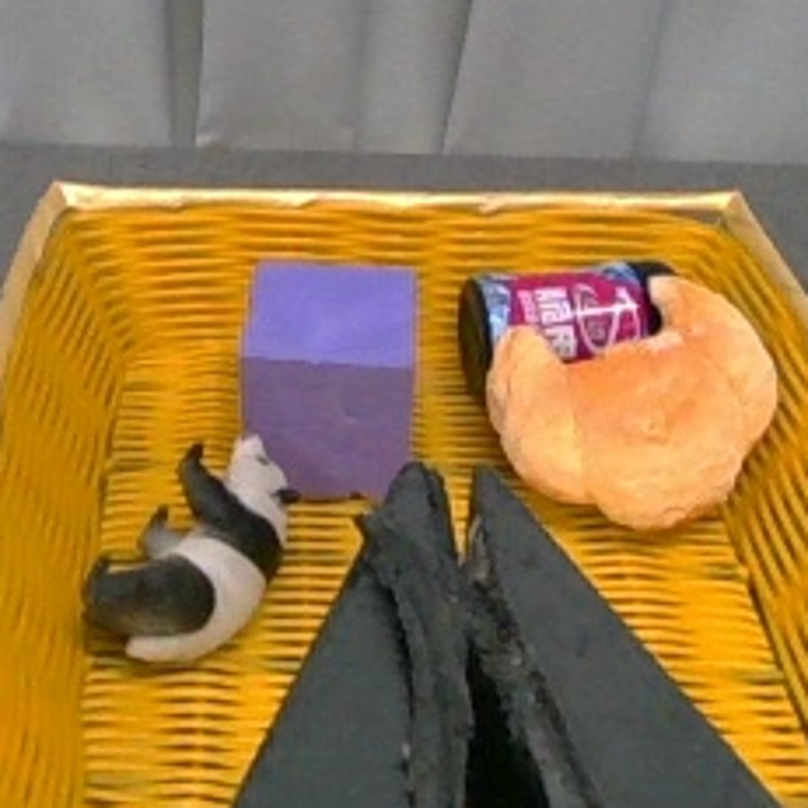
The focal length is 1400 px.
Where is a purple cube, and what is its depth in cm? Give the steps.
Pixel: (327, 351)
Opposite edges: (328, 264), (328, 494)
Span in the image = 494 − 264 = 230 px
Real span ≈ 7.9 cm
Distance = focal length × real span / span in the image = 1400 × 7.9 / 230 = 48.1 cm
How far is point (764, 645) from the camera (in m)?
0.437
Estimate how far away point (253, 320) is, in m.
0.461
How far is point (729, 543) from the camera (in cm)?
47.3
